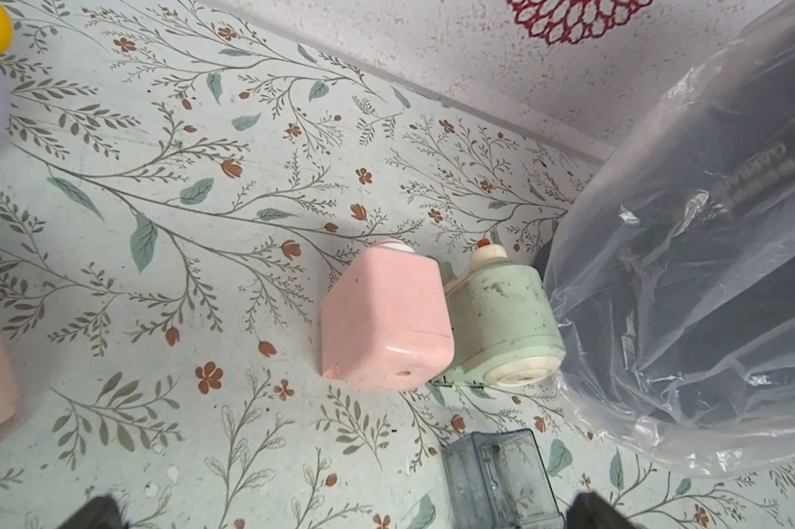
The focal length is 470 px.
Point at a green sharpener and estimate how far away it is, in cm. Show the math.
Pixel: (508, 310)
Opposite edges: (472, 256), (516, 387)
Size in pixels = sqrt((516 - 472)^2 + (387 - 256)^2) = 138 px
Physical size ≈ 8.3 cm
Distance = focal length * physical size / size in pixels = 470 * 8.3 / 138 = 28.3 cm
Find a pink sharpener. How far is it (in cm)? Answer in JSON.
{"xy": [388, 317], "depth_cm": 24.2}
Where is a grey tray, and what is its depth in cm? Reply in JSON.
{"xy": [498, 488], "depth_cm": 30.3}
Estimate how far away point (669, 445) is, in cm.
33.7
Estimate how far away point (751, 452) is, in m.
0.308
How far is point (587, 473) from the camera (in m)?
0.349
